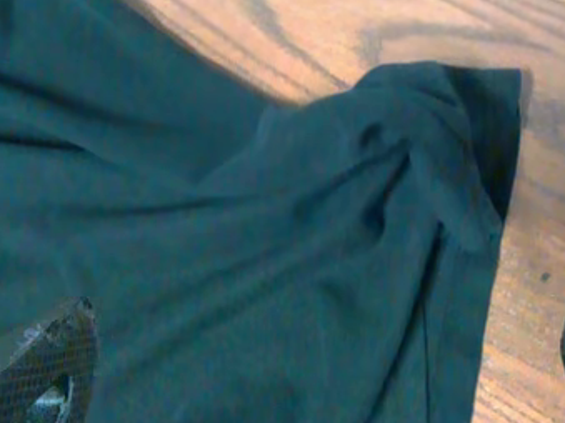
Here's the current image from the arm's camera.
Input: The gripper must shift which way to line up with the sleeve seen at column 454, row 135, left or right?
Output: My answer: right.
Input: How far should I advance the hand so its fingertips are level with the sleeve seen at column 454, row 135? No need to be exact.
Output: Estimated 15 centimetres.
